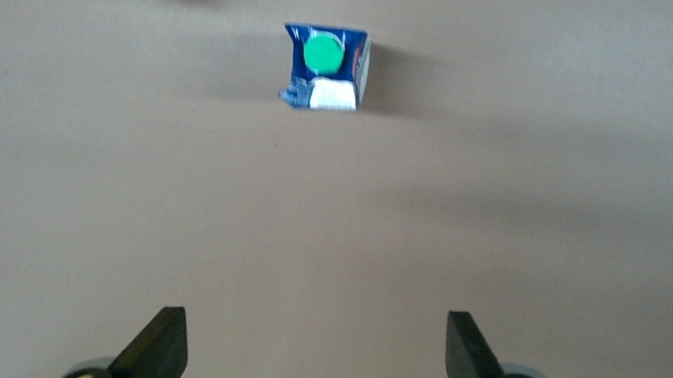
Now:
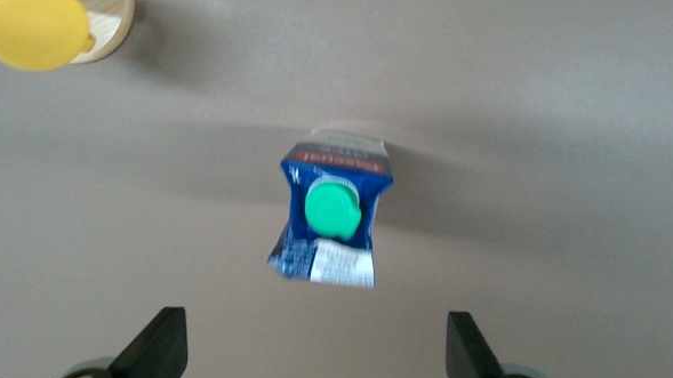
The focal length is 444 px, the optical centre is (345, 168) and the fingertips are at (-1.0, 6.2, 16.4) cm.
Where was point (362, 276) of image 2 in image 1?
[347, 101]
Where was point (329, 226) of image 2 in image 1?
[321, 65]
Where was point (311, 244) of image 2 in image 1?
[309, 84]
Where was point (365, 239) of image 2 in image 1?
[347, 74]
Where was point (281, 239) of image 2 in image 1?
[287, 81]
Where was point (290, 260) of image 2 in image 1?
[295, 94]
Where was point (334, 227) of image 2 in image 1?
[324, 66]
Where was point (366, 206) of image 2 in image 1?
[348, 53]
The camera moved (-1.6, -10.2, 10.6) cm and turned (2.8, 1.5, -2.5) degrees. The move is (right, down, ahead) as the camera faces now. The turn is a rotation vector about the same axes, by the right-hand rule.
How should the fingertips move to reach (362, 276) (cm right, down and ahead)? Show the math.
Same point in image 1: (347, 101)
Lens distortion: small
Corrected for the turn = (347, 101) rotated by (-2.8, -1.5, 2.5) degrees = (338, 123)
Disparity in y = 123 − 276 = -153 px
Pixels from centre = 123 − 168 = -45 px
Depth = (focal length × move down − pixels from centre × move ahead) ÷ disparity = (444 × (-10.2) − (-45) × 10.6) ÷ (-153) = (-4528.8 − (-477)) ÷ (-153) = -4051.8 ÷ (-153) = 26.5 cm
Right of the camera = (x − centre x) × depth ÷ focal length = (362 − 345) × 26.5 ÷ 444 = 1.0 cm
Down from the camera = (y − centre y) × depth ÷ focal length = (276 − 168) × 26.5 ÷ 444 = 6.4 cm
Offset = (right, down, depth) − fingertips = (1.0, 6.4, 26.5) − (-1.0, 6.2, 16.4) = (2.0, 0.2, 10.1) cm
Between the fingers? no
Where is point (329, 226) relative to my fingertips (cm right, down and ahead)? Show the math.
Same point in image 1: (321, 65)
Lens distortion: small
Corrected for the turn = (321, 65) rotated by (-2.8, -1.5, 2.5) degrees = (314, 86)
Disparity in y = 86 − 226 = -140 px
Pixels from centre = 86 − 168 = -82 px
Depth = (focal length × move down − pixels from centre × move ahead) ÷ disparity = (444 × (-10.2) − (-82) × 10.6) ÷ (-140) = (-4528.8 − (-869.2)) ÷ (-140) = -3659.6 ÷ (-140) = 26.1 cm
Right of the camera = (x − centre x) × depth ÷ focal length = (329 − 345) × 26.1 ÷ 444 = -0.9 cm
Down from the camera = (y − centre y) × depth ÷ focal length = (226 − 168) × 26.1 ÷ 444 = 3.4 cm
Offset = (right, down, depth) − fingertips = (-0.9, 3.4, 26.1) − (-1.0, 6.2, 16.4) = (0.1, -2.8, 9.7) cm
Between the fingers? no
